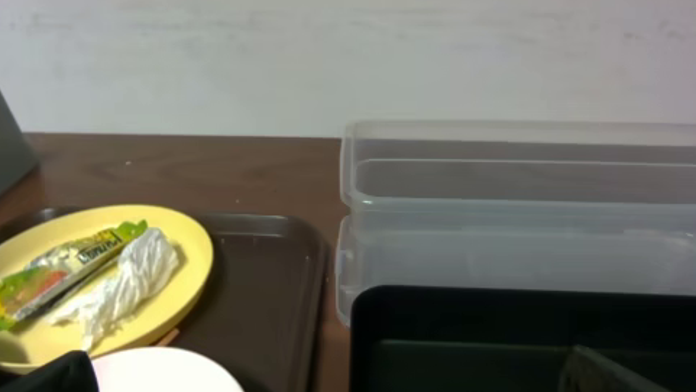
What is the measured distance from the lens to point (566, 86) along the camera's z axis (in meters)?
0.578

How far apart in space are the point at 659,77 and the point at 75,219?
25.31 inches

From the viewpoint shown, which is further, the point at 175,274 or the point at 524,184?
the point at 524,184

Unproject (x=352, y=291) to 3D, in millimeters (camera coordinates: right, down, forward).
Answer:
(3, 71, 348)

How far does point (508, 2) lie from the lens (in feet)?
1.759

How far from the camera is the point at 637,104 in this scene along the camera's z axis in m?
0.586

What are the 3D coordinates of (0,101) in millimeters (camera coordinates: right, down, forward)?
(-380, -103, 491)

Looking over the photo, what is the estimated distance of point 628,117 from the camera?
0.594 metres

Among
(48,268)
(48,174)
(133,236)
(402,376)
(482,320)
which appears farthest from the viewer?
(48,174)

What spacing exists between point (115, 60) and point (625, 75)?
0.616 meters

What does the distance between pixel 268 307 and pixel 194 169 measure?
257mm

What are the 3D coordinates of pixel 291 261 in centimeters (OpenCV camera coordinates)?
(-4.8, 5.5, 38.9)

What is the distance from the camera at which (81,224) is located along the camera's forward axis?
39.9cm

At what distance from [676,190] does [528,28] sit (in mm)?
245

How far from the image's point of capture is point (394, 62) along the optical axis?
1.875 ft

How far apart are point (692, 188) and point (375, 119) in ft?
1.096

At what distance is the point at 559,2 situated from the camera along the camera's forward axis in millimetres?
535

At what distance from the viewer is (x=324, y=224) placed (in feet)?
1.445

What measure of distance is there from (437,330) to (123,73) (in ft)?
1.663

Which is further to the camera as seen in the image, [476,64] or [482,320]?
[476,64]

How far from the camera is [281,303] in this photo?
1.131 ft

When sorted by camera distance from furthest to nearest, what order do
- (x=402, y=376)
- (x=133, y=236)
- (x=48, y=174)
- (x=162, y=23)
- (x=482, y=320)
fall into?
(x=162, y=23) → (x=48, y=174) → (x=133, y=236) → (x=482, y=320) → (x=402, y=376)

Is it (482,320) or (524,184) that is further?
(524,184)
